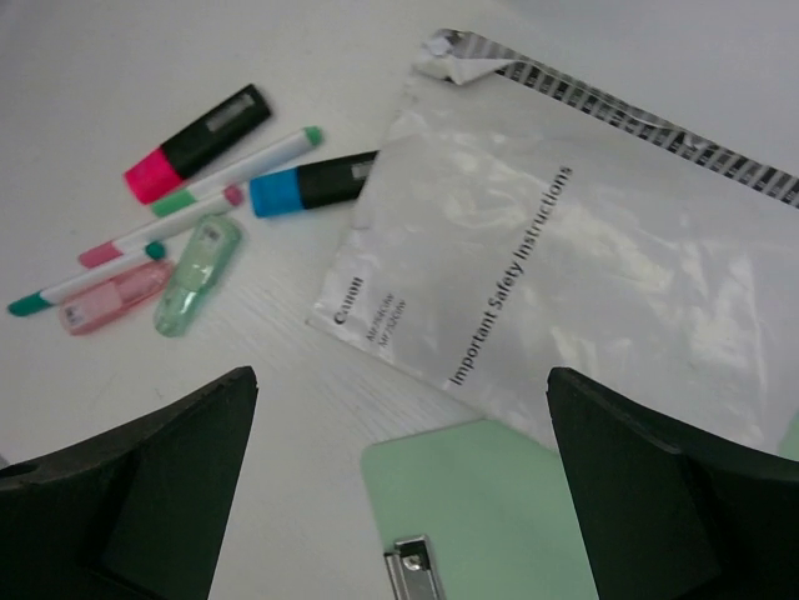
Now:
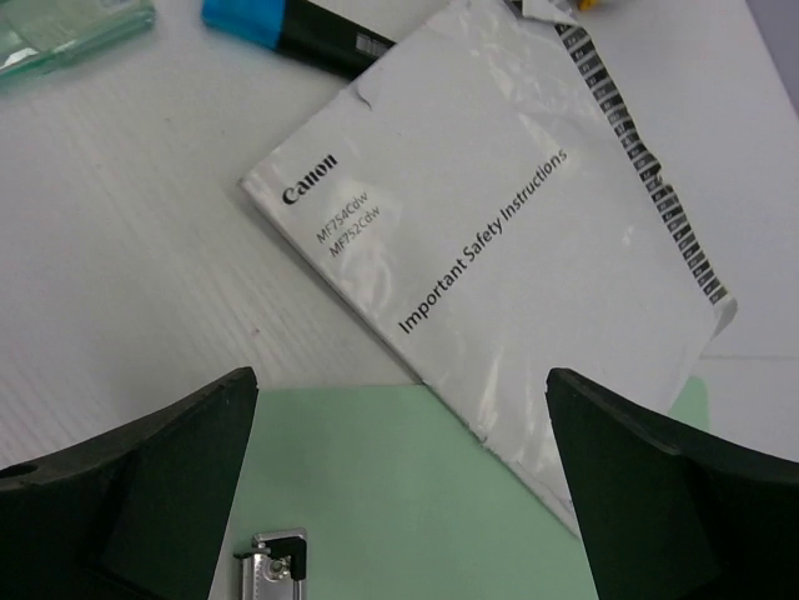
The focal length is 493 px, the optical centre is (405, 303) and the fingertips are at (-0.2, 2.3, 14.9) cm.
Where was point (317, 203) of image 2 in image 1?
[360, 314]
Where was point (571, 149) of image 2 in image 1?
[571, 161]
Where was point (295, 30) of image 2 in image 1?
[309, 192]
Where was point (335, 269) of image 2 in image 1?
[388, 355]
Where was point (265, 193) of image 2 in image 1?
[324, 322]
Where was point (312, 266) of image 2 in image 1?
[375, 357]
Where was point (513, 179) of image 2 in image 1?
[517, 220]
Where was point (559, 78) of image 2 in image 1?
[525, 108]
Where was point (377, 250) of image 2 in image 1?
[415, 330]
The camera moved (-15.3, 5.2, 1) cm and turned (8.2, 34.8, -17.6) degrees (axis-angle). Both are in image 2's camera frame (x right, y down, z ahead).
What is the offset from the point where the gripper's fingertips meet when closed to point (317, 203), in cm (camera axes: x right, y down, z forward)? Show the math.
Same point in image 1: (360, 314)
Lens distortion: small
Without the rotation = (360, 314) rotated by (-8.2, -34.8, 17.6) degrees = (-22, 325)
Disparity in x = -22 - 317 = -339 px
Pixels from centre = -22 - 405 = -427 px
Depth = (focal length * move right - pixels from centre * move ahead) / disparity = (493 * (-15.3) - (-427) * 1) / (-339) = (-7542.9 - (-427)) / (-339) = -7115.9 / (-339) = 21.0 cm
Right of the camera = (x - centre x) * depth / focal length = (317 - 405) * 21.0 / 493 = -3.7 cm
Down from the camera = (y - centre y) * depth / focal length = (203 - 303) * 21.0 / 493 = -4.3 cm
From the fingertips = (right, down, depth) - fingertips = (-3.7, -4.3, 21.0) - (-0.2, 2.3, 14.9) = (-3.5, -6.6, 6.1) cm
Between the fingers? no
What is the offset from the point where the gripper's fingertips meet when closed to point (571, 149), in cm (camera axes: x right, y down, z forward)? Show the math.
Same point in image 1: (571, 161)
Lens distortion: small
Without the rotation = (571, 161) rotated by (-8.2, -34.8, 17.6) degrees = (289, 247)
Disparity in x = 289 - 571 = -282 px
Pixels from centre = 289 - 405 = -116 px
Depth = (focal length * move right - pixels from centre * move ahead) / disparity = (493 * (-15.3) - (-116) * 1) / (-282) = (-7542.9 - (-116)) / (-282) = -7426.9 / (-282) = 26.3 cm
Right of the camera = (x - centre x) * depth / focal length = (571 - 405) * 26.3 / 493 = 8.9 cm
Down from the camera = (y - centre y) * depth / focal length = (149 - 303) * 26.3 / 493 = -8.2 cm
From the fingertips = (right, down, depth) - fingertips = (8.9, -8.2, 26.3) - (-0.2, 2.3, 14.9) = (9.1, -10.5, 11.4) cm
Between the fingers? no
